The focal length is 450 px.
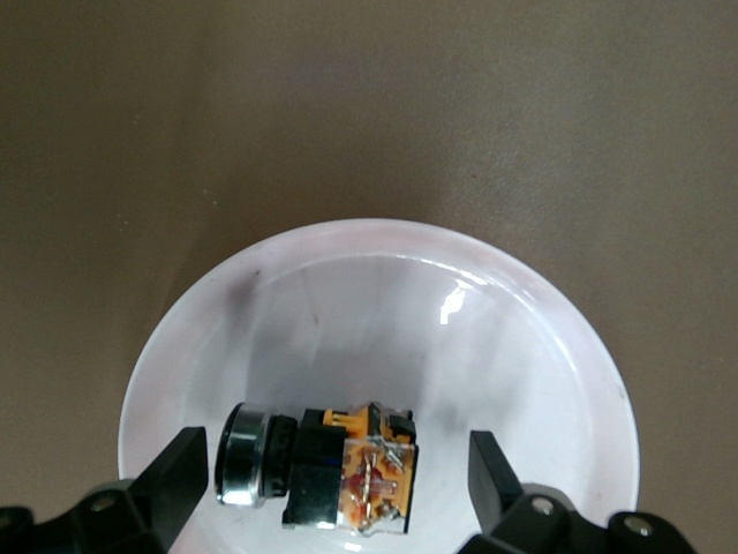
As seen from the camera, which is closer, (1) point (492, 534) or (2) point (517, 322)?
(1) point (492, 534)

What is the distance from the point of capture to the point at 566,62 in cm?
15.3

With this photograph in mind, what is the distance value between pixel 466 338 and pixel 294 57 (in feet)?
0.387

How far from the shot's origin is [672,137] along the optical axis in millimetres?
155

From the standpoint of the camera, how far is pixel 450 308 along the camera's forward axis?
16.2 cm

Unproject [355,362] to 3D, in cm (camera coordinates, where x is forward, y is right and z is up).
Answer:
(16.8, -0.6, -3.2)

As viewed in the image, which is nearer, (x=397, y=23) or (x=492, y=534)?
(x=492, y=534)

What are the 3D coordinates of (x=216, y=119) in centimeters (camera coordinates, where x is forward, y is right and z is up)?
(16.1, -5.6, 5.8)

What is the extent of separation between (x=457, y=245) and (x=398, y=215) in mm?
27

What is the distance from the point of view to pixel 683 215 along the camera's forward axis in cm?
15.9

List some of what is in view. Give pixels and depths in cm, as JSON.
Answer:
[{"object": "plate", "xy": [381, 313], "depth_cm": 16.4}, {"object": "switch", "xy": [347, 468], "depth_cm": 14.7}]

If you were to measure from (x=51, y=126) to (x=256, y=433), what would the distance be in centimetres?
13.6

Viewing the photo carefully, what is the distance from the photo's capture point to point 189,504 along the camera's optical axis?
0.448ft

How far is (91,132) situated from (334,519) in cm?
16.4

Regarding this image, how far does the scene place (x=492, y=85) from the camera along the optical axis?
155 millimetres

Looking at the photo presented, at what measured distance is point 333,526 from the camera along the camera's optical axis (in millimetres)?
148

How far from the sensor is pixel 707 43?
0.492ft

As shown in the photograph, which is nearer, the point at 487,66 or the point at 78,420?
the point at 487,66
